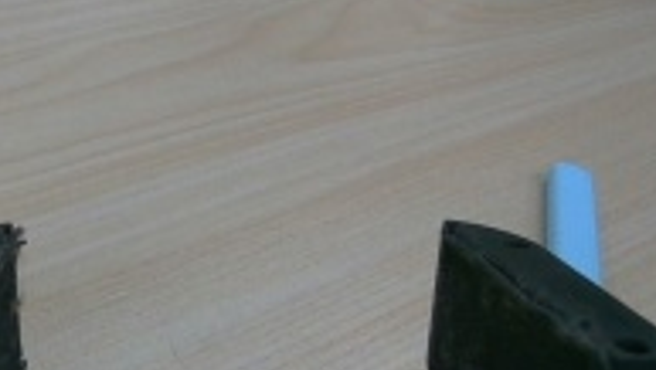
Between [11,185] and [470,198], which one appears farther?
[470,198]

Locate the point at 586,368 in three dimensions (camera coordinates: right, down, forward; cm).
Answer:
(2.4, 1.8, 7.6)

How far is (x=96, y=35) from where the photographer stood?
22.4cm

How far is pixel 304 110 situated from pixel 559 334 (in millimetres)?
154

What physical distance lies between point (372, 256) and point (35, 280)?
3.26 inches

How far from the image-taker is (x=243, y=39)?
246 mm

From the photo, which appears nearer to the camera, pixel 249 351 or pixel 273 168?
pixel 249 351

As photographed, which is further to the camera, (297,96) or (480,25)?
(480,25)

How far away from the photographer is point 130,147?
19.2 cm

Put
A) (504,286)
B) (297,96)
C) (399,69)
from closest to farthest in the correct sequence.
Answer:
(504,286)
(297,96)
(399,69)

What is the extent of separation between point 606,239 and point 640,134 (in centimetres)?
6.4

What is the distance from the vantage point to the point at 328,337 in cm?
16.6

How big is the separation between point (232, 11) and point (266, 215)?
3.87 inches

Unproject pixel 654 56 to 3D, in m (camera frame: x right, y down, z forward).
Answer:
(0.122, -0.049, 0.318)

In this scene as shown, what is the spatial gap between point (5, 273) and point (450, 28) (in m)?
0.230

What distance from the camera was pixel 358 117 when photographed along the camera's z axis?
23.2 centimetres

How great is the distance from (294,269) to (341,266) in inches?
0.49

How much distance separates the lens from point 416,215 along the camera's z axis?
0.677 feet

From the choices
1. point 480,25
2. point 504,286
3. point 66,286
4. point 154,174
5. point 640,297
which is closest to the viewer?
point 504,286

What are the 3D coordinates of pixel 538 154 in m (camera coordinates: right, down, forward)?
(0.062, -0.009, 0.245)

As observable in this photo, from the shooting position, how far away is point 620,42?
1.045ft

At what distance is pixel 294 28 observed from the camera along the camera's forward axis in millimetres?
260

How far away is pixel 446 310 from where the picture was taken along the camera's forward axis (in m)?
0.100
